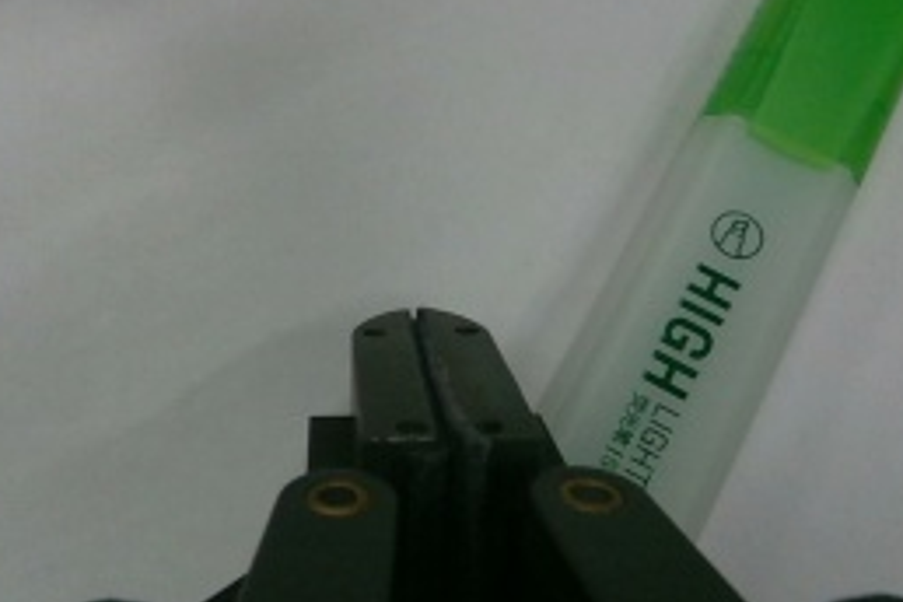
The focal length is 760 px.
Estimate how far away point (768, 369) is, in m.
0.114
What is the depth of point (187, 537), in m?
0.111
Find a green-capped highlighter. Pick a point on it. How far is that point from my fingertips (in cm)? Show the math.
Where the fingertips would meet: pixel (418, 372), depth ≈ 11.4 cm
Green-capped highlighter: pixel (659, 386), depth ≈ 11.2 cm
Forward = object depth − fingertip depth = 11.2 − 11.4 = -0.2 cm
Right of the fingertips ≈ 3.5 cm
Down from the fingertips ≈ 0.2 cm
Total distance = √(forward² + right² + down²) = √((-0.2)² + 3.5² + 0.2²) = 3.5 cm
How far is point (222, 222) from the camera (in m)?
0.124
